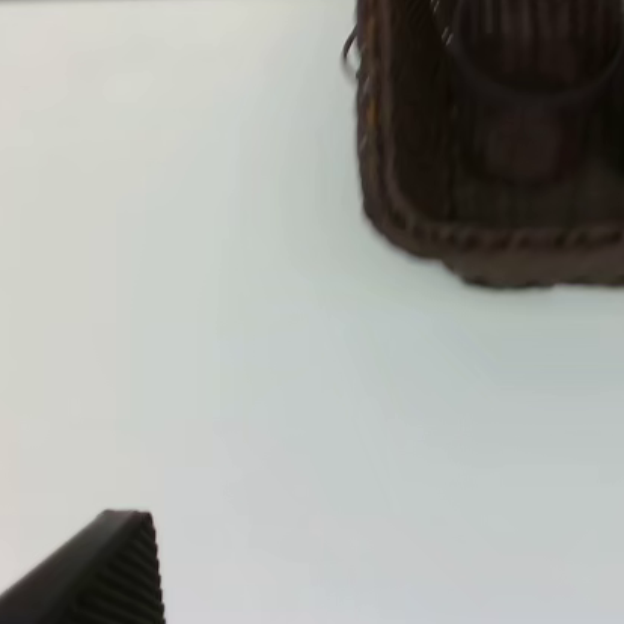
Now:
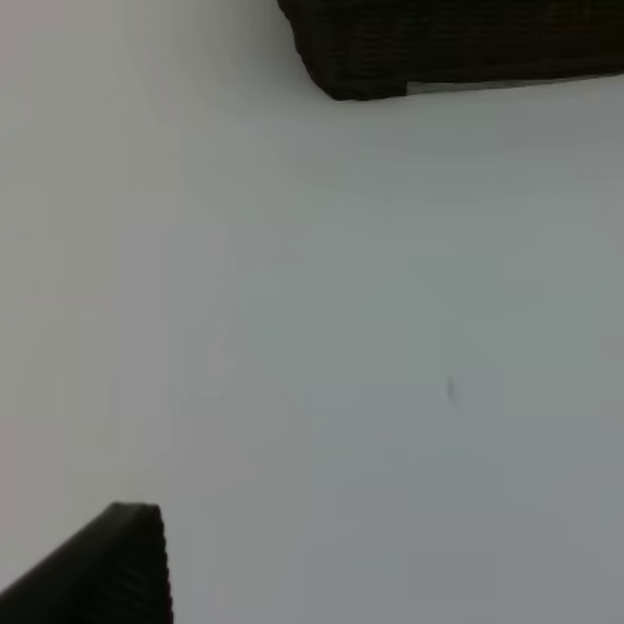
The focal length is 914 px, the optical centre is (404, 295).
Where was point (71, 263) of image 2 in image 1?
[168, 484]
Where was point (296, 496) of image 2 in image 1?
out of view
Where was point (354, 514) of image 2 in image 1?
out of view
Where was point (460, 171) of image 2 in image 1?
[600, 413]
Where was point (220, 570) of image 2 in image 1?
out of view
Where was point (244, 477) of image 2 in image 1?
out of view
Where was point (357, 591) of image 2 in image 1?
out of view
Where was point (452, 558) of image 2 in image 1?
out of view
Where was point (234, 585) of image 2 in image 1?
out of view
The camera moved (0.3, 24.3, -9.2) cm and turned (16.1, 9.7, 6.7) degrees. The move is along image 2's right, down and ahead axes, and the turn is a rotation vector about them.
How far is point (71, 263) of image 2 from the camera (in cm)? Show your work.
Same point in image 1: (168, 484)
Lens distortion: small
Corrected for the turn = (168, 484) rotated by (-16.1, -9.7, -6.7) degrees = (0, 842)
Shift in y = 842 - 263 = 579 px
Pixels from centre = 842 - 295 = 547 px
Depth = (focal length * move down - pixels from centre * move ahead) / shift = (914 * 24.3 - 547 * (-9.2)) / 579 = (22210.2 - (-5032.4)) / 579 = 27242.6 / 579 = 47.1 cm
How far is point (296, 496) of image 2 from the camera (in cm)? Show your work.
Same point in image 1: out of view, so can't triangulate
Estimated depth ≈ 40.0 cm
